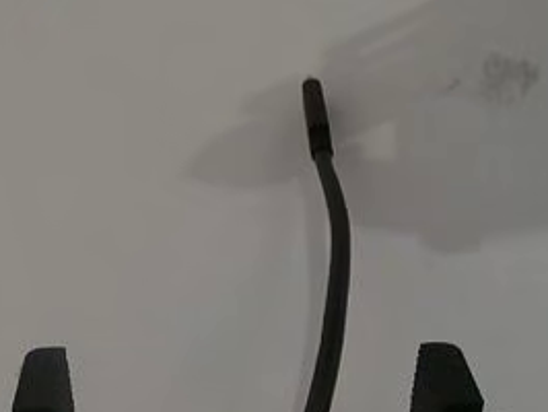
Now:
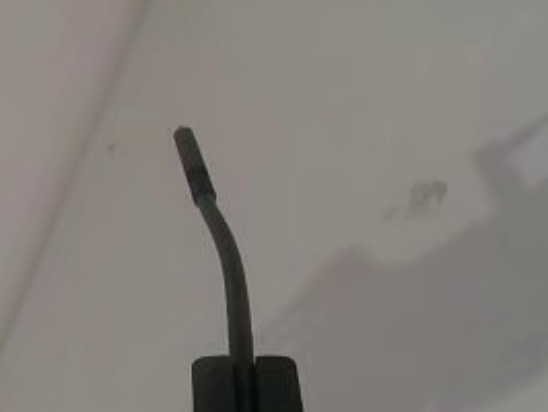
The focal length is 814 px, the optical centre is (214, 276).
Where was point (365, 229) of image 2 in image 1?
[419, 100]
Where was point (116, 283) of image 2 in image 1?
[67, 71]
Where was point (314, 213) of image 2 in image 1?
[351, 55]
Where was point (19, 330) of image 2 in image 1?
out of view
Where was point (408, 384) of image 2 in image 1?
[445, 336]
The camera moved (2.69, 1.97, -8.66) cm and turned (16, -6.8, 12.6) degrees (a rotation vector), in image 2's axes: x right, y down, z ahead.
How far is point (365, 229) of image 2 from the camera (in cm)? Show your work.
Same point in image 1: (419, 100)
Lens distortion: small
Without the rotation = (419, 100) rotated by (-16, 6.8, -12.6) degrees = (498, 275)
Parallax in x = 498 - 365 = 133 px
Pixels from centre = 498 - 214 = 284 px
Depth = (focal length * move right - pixels from centre * move ahead) / parallax = (814 * 2.69 - 284 * (-8.66)) / 133 = (2189.66 - (-2459.44)) / 133 = 4649.1 / 133 = 35.0 cm
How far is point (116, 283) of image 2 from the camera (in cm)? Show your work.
Same point in image 1: (67, 71)
Lens distortion: small
Without the rotation = (67, 71) rotated by (-16, 6.8, -12.6) degrees = (153, 327)
Parallax in y = 327 - 283 = 44 px
Pixels from centre = 327 - 276 = 51 px
Depth = (focal length * move down - pixels from centre * move ahead) / parallax = (814 * 1.97 - 51 * (-8.66)) / 44 = (1603.58 - (-441.66)) / 44 = 2045.24 / 44 = 46.5 cm
